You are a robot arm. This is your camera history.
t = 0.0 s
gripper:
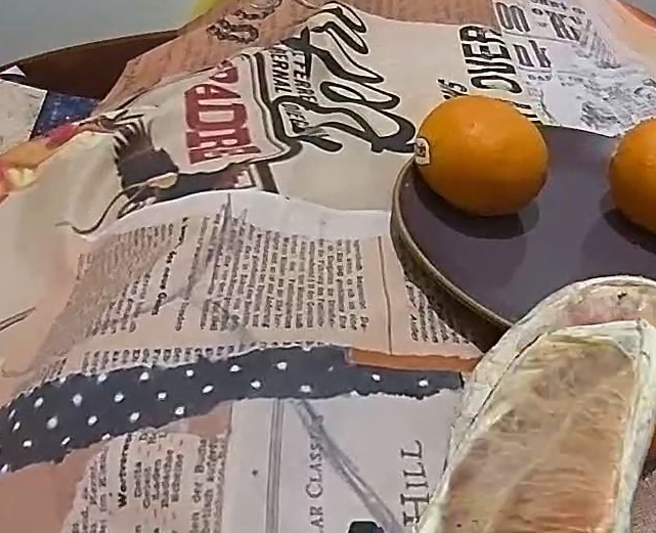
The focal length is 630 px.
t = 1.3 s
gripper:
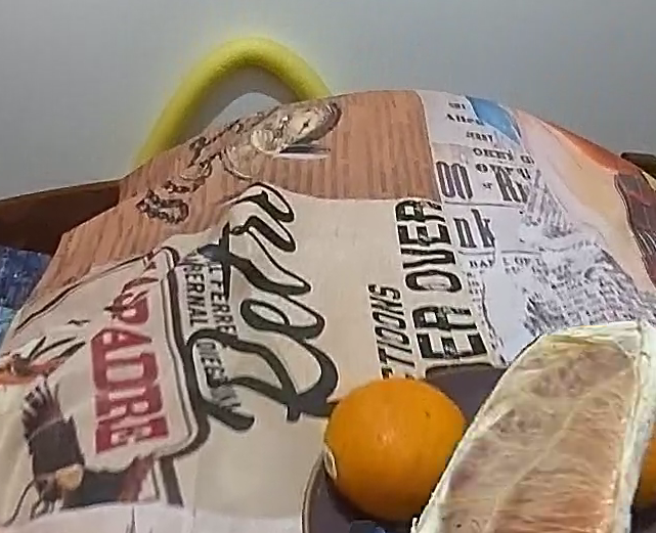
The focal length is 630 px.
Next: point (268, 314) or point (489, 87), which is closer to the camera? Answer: Point (268, 314).
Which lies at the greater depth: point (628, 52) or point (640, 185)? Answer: Point (628, 52).
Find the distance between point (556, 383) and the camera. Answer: About 4.2 in.
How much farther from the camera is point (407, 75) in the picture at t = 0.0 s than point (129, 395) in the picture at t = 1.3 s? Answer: 5.8 in.
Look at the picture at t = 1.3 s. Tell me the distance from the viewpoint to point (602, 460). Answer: About 3.4 in.
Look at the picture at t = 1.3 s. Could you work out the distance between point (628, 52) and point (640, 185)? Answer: About 42.8 in.
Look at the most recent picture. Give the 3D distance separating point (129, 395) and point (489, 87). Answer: About 54.4 in.
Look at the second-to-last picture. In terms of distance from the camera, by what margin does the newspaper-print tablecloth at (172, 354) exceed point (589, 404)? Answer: About 4.7 in.
